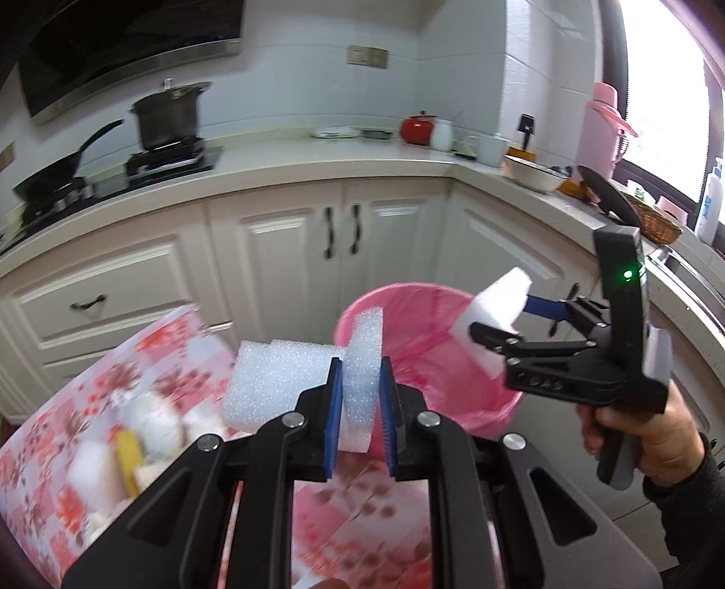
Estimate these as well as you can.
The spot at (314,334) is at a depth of 80.7 cm.
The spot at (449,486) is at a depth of 5.4 cm.
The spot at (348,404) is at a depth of 12.8 cm.
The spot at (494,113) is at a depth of 66.7 cm.
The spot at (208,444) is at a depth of 6.6 cm.
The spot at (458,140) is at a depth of 85.3 cm.
